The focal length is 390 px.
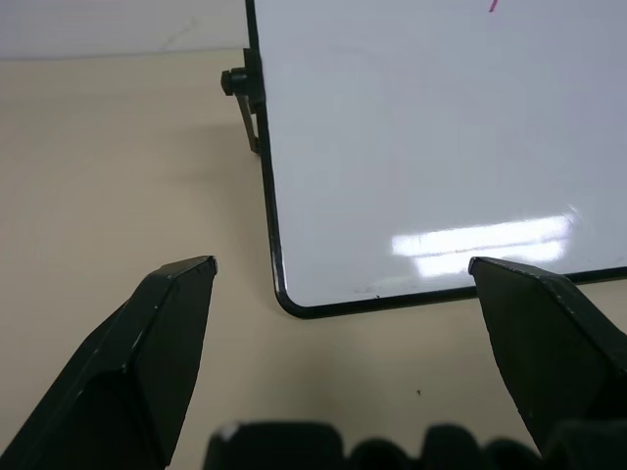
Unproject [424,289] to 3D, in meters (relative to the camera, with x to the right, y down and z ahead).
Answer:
(0.050, 0.024, 0.175)

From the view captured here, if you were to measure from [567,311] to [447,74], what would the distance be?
169 millimetres

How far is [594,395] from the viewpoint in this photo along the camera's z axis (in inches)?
2.44

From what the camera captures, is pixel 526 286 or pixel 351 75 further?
pixel 351 75

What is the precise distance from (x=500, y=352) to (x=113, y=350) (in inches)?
3.16

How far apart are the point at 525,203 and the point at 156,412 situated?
0.19 m

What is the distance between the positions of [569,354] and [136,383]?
0.07 m

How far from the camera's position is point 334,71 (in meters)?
0.20

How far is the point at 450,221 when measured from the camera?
7.30 inches

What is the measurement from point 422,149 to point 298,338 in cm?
11.3

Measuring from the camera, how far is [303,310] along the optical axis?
0.17 metres

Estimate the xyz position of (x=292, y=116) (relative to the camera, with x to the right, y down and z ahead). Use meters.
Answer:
(-0.011, -0.061, 0.196)

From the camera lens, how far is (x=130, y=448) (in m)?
0.06

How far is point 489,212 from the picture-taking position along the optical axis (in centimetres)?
18.7

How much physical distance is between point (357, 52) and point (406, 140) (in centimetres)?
5.6

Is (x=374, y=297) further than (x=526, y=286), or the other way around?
(x=374, y=297)

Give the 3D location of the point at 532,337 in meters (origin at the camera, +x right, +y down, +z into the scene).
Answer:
(0.044, 0.020, 0.076)

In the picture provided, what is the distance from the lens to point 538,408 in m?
0.07

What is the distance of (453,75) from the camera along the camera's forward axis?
0.20m

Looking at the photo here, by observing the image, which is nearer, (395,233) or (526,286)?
(526,286)

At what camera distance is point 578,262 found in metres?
0.18
